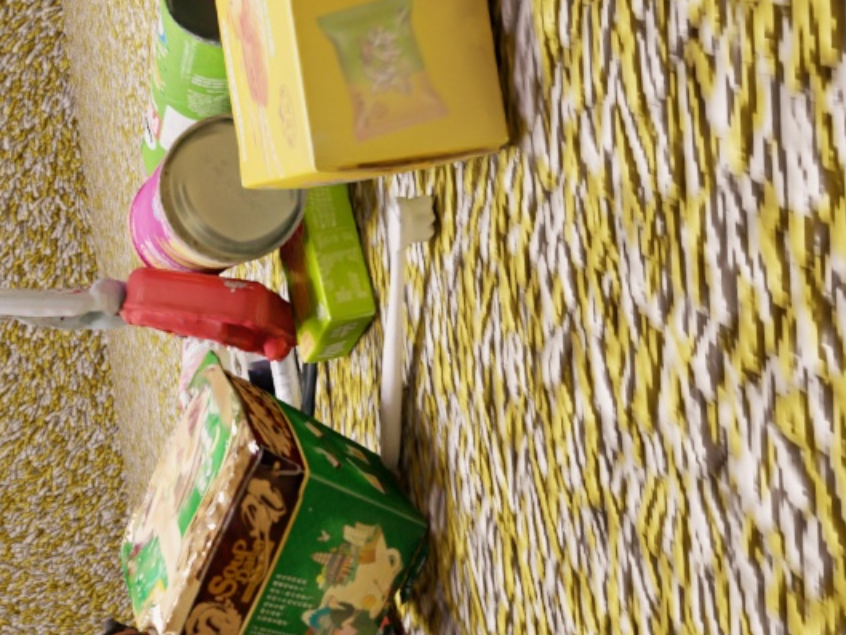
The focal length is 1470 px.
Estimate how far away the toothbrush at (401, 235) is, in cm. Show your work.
Edge pixels: (405, 196), (396, 470)
Actual size parallel to the image plane ≈ 11.9 cm
Size in pixels = √((405 - 396)² + (470 - 196)²) = 274 px
Distance = focal length · actual size / size in pixels = 1470 · 11.9 / 274 = 63.8 cm
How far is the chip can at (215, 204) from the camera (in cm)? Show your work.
Edge pixels: (130, 207), (304, 206)
Actual size parallel to the image plane ≈ 9.1 cm
Size in pixels = √((304 - 130)² + (207 - 206)²) = 174 px
Distance = focal length · actual size / size in pixels = 1470 · 9.1 / 174 = 76.9 cm
